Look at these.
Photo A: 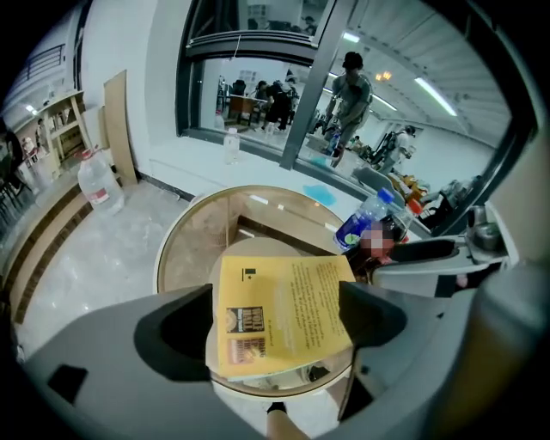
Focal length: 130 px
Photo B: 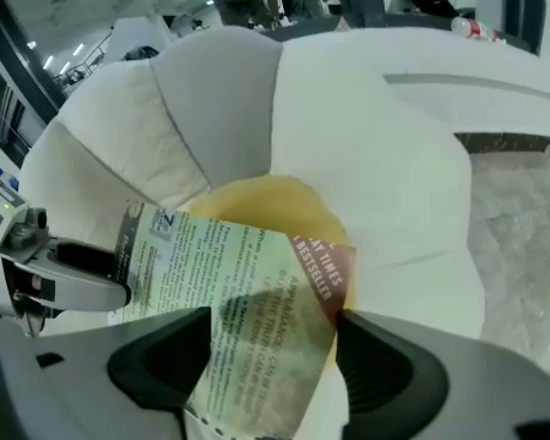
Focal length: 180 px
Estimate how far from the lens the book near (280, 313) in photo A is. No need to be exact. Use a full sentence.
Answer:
The book near (280, 313) in photo A appears at a camera distance of 15cm.
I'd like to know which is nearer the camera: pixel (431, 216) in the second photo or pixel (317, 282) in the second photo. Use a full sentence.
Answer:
From the camera's viewpoint, the closer of pixel (431, 216) in the second photo and pixel (317, 282) in the second photo is pixel (317, 282) in the second photo.
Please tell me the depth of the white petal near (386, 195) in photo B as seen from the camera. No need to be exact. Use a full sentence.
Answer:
By my estimate, the white petal near (386, 195) in photo B is 22cm from the camera.
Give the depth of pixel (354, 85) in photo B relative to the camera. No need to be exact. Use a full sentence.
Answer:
The estimated depth of pixel (354, 85) in photo B from the camera is 23cm.
